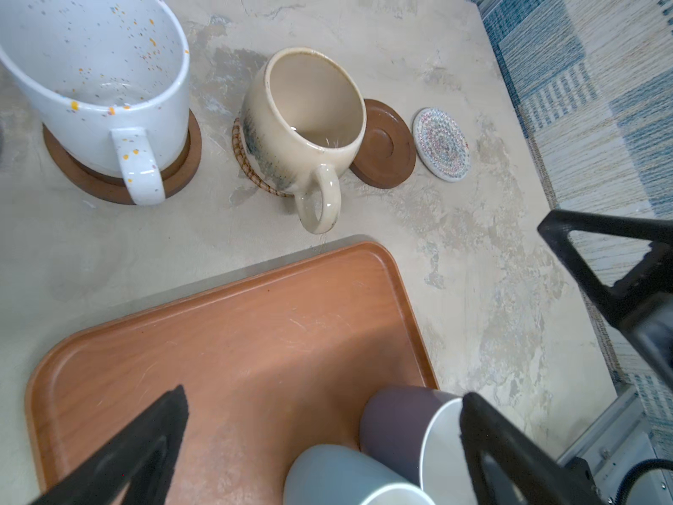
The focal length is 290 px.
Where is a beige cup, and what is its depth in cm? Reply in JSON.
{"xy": [308, 86], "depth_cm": 24.9}
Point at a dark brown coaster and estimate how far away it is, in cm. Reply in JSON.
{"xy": [382, 165], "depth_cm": 34.8}
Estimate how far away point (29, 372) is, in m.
0.187
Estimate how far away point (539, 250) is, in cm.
45.9
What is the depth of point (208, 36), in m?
0.300
